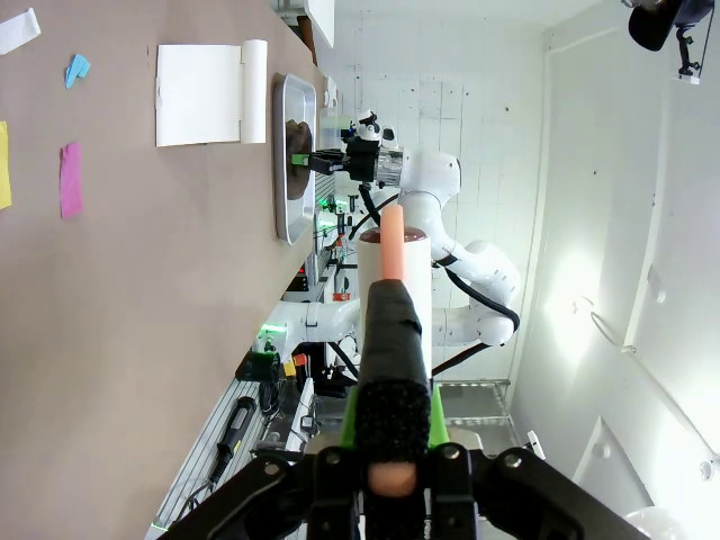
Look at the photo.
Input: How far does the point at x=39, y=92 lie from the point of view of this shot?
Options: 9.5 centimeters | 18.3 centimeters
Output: 18.3 centimeters
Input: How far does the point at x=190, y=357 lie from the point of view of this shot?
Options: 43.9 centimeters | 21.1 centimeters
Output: 43.9 centimeters
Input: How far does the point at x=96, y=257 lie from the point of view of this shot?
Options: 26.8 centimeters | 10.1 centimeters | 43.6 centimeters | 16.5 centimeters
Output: 26.8 centimeters
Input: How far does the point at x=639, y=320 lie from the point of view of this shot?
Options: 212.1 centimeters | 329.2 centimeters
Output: 212.1 centimeters
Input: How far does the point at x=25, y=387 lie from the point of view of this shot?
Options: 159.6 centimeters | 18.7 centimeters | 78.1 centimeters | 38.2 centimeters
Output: 18.7 centimeters
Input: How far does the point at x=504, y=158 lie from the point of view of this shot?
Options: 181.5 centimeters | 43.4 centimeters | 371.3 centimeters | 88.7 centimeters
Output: 371.3 centimeters
